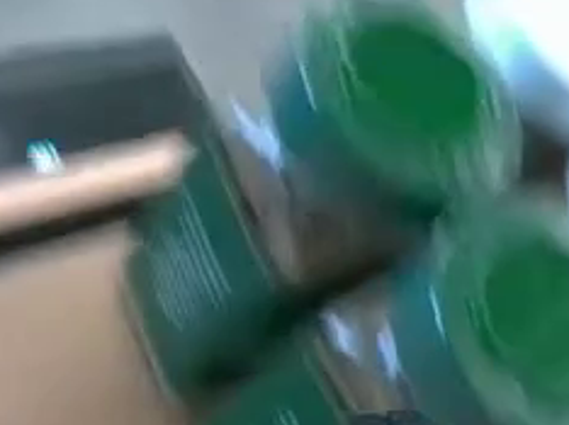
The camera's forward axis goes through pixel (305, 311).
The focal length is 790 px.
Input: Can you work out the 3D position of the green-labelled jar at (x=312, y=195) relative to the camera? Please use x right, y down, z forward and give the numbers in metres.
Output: 0.001, -0.019, 0.132
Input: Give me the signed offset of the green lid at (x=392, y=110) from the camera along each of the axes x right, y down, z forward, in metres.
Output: 0.015, -0.033, 0.130
